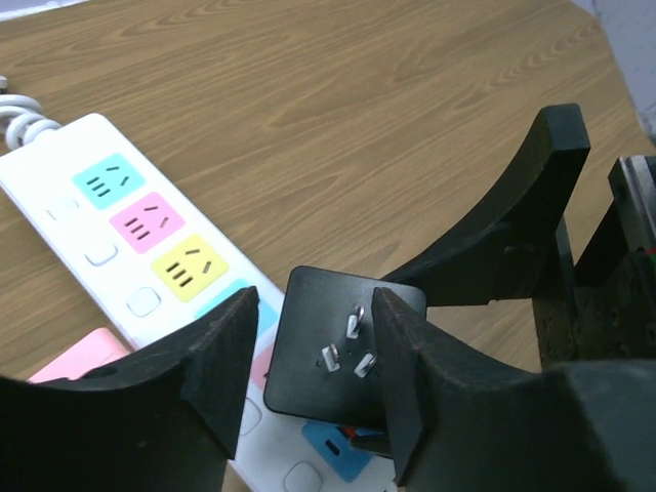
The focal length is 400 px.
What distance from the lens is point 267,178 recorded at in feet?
1.004

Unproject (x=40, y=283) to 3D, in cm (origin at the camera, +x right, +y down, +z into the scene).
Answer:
(-18.1, 2.0, 24.7)

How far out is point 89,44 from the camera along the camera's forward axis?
0.357 meters

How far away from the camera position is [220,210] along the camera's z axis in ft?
0.943

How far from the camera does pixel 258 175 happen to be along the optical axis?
30.7cm

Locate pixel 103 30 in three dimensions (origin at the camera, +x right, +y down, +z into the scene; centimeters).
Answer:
(-21.2, -20.6, 36.9)

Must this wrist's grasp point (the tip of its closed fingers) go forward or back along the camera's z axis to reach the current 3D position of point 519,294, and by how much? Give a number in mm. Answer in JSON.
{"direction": "forward", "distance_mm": 35}

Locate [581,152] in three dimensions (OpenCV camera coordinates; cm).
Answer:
(7.1, -2.8, 11.2)

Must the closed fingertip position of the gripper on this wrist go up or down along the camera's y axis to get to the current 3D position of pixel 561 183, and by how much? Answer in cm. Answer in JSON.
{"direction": "up", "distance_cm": 3.7}

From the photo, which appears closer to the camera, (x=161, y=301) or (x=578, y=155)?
(x=578, y=155)

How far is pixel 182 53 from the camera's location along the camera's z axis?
0.365 metres

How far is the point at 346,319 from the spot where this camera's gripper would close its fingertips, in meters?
0.022

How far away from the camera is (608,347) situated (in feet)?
0.364

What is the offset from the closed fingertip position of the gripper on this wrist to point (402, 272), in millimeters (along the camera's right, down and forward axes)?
(38, -7, 29)

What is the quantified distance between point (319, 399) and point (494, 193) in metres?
0.101

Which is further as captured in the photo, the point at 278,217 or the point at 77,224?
the point at 278,217

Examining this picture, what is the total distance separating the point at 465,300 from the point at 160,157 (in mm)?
245

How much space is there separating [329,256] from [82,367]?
0.520 feet

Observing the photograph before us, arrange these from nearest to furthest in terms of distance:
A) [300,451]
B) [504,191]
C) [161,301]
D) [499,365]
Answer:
[499,365]
[504,191]
[300,451]
[161,301]

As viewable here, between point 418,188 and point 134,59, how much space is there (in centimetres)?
27.5

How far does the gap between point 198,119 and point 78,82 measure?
109mm

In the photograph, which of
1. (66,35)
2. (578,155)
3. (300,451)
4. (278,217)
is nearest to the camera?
(578,155)

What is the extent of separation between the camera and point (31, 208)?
0.238 m

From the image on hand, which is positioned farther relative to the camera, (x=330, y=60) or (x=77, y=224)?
(x=330, y=60)

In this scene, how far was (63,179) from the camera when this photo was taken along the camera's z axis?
24.9 centimetres

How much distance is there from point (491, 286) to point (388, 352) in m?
0.087

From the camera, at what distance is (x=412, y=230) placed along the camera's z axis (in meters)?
0.298
